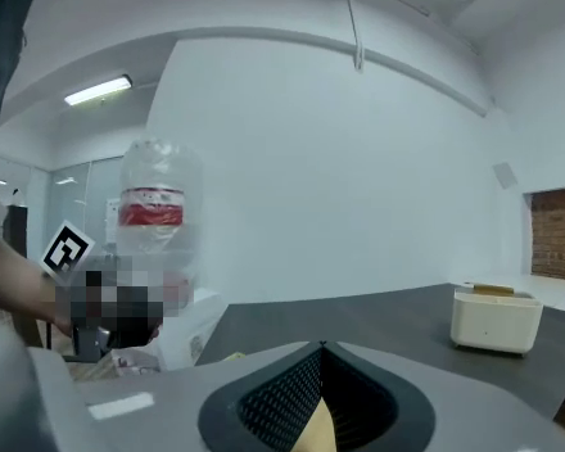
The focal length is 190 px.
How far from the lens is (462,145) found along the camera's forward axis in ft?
3.038

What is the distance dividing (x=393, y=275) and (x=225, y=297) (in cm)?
77.8

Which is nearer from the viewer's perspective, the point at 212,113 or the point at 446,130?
the point at 212,113

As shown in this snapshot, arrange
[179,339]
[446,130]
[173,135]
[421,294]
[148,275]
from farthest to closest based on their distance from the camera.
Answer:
[446,130] → [173,135] → [421,294] → [148,275] → [179,339]

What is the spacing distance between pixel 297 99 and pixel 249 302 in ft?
3.047

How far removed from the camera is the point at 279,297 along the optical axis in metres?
0.771

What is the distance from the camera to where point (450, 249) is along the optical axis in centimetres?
85.0

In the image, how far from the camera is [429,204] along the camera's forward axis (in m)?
0.862

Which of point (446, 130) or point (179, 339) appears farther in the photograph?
point (446, 130)

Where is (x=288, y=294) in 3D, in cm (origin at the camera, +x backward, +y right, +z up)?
(-77.6, 1.8, -28.4)

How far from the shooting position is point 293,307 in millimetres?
694

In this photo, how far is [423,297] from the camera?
0.654 m

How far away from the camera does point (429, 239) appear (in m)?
0.845

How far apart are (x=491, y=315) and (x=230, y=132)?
1.048m

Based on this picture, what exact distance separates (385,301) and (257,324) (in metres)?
0.514

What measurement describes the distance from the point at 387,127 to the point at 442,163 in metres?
0.417

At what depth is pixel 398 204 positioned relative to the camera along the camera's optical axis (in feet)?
2.781

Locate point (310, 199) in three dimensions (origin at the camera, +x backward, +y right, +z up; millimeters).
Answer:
(-818, 114, 113)

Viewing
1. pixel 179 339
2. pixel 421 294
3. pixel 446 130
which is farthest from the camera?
pixel 446 130

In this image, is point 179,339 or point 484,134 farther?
point 484,134

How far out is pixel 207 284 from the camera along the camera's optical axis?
757mm

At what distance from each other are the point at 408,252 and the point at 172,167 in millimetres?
1032

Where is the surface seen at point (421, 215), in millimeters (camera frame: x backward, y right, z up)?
(-853, 722, 80)
